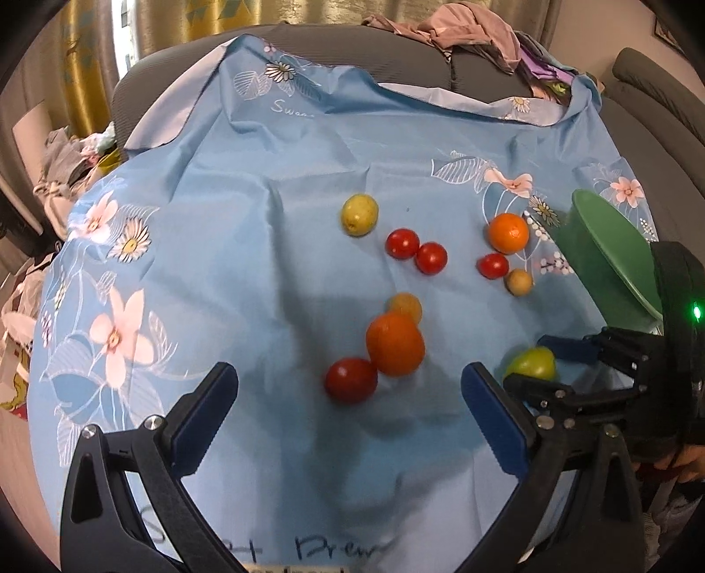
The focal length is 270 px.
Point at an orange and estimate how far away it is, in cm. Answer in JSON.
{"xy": [395, 344], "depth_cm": 15.4}
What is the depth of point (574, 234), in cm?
21.6
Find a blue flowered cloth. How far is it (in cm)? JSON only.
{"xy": [273, 273], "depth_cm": 18.2}
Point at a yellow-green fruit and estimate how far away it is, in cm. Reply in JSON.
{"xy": [359, 215], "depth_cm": 23.4}
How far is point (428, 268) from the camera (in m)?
0.22
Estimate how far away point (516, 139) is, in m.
0.41
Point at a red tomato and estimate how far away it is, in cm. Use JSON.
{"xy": [350, 380], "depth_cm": 15.0}
